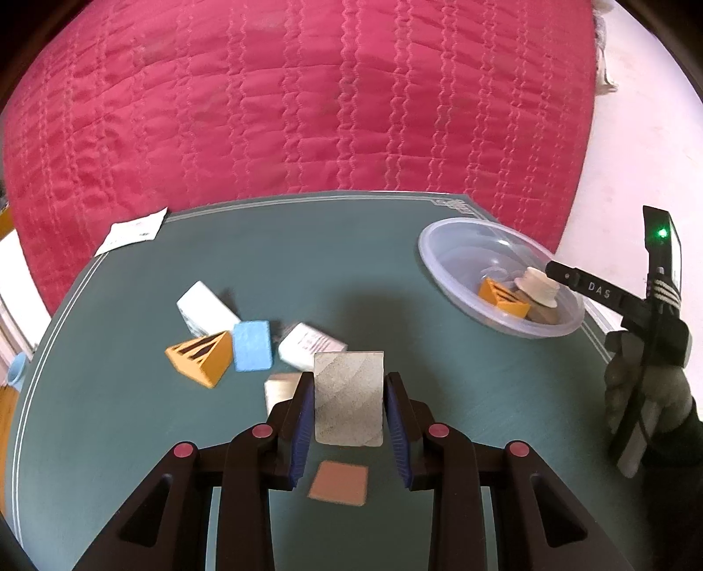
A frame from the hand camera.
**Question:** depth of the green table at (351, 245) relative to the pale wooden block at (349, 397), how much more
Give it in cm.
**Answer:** 23.7 cm

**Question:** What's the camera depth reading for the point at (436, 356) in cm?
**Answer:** 22.3 cm

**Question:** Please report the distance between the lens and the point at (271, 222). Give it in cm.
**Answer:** 38.6 cm

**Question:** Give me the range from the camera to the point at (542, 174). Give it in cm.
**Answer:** 54.4 cm

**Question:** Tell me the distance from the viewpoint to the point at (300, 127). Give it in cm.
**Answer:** 40.3 cm

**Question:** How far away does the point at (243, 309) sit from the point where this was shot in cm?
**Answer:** 25.1 cm

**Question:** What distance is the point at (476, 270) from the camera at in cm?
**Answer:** 31.8 cm

